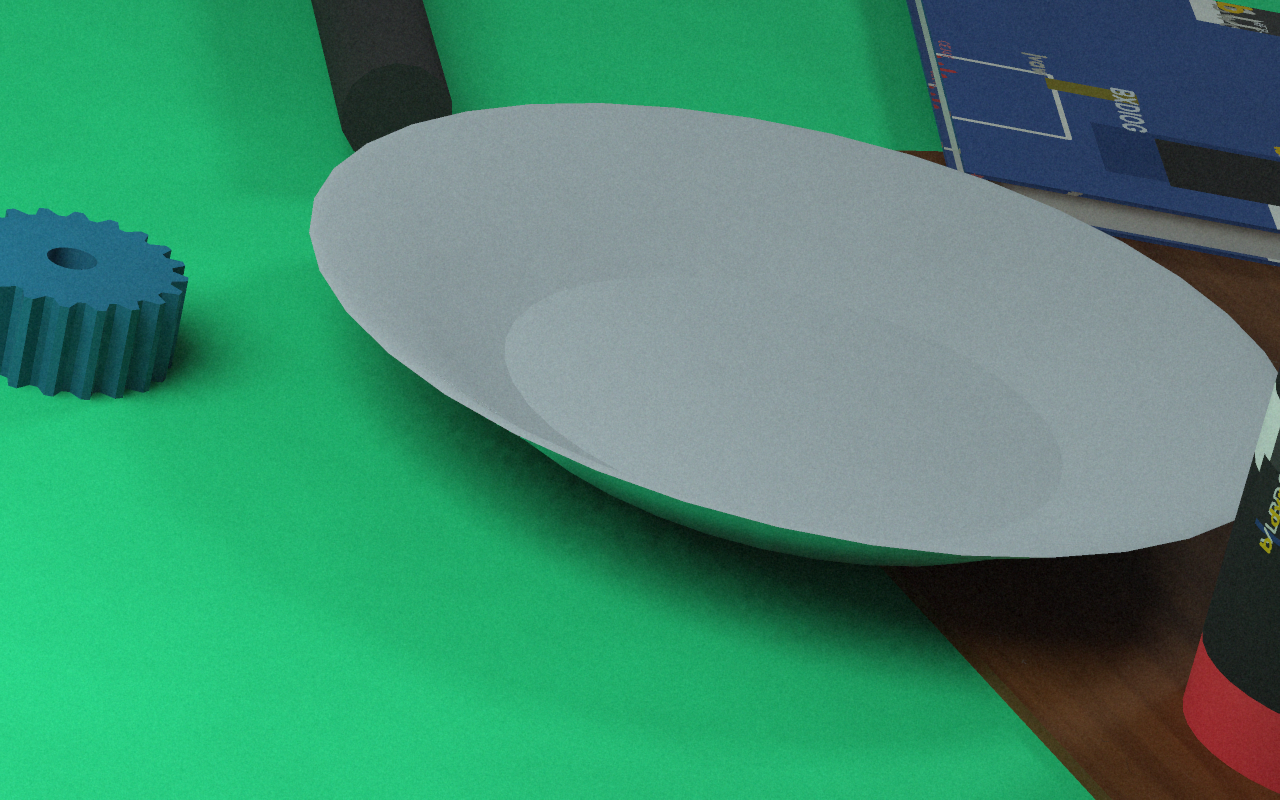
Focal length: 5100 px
How far from the camera would you say the plate at pixel (796, 334) is (cm)? Reply in plain English.
Around 107.5 centimeters.

How far from the camera would you say the gear at pixel (85, 305) is (cm)? Reply in plain English.
Around 98.4 centimeters.

How far from the camera would you say the spot at pixel (1151, 530) is (cm)? Reply in plain English.
Around 98.4 centimeters.

How far from the camera would you say the spot at pixel (679, 646) is (cm)? Reply in plain English.
Around 95.0 centimeters.

How far from the camera would you say the spot at pixel (347, 195) is (cm)? Reply in plain English.
Around 104.1 centimeters.

